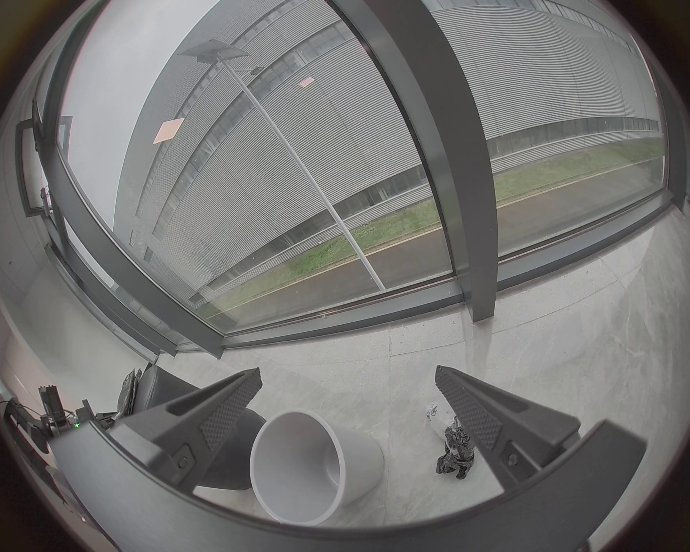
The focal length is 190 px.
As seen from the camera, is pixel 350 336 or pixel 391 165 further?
pixel 350 336

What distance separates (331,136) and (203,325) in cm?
123.1

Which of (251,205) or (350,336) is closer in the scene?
(251,205)

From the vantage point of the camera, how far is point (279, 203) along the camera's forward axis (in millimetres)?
444

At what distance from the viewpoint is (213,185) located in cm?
41.5

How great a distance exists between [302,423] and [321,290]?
1.392 feet

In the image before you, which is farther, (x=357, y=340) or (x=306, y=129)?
(x=357, y=340)

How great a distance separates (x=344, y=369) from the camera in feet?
1.877

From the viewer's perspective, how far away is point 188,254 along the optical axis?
612 mm

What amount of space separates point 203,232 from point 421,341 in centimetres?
78.3

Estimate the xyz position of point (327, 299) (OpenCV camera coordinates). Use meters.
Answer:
(-0.061, 0.082, 0.695)

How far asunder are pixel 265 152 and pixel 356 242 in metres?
0.321

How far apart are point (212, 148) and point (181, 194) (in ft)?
0.688

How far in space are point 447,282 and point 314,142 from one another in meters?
0.516

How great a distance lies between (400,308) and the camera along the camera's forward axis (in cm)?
56.4

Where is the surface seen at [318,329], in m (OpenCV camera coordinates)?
(-0.098, 0.200, 0.703)

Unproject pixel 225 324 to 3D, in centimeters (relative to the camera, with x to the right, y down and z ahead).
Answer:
(-69.5, 27.4, 96.5)

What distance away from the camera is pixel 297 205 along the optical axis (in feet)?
1.454

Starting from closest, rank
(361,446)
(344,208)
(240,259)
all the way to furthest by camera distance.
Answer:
1. (361,446)
2. (344,208)
3. (240,259)

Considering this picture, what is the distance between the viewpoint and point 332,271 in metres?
0.592

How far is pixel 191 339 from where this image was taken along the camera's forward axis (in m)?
0.910

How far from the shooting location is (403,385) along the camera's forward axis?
445mm

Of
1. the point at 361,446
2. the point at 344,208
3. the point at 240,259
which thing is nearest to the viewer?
the point at 361,446
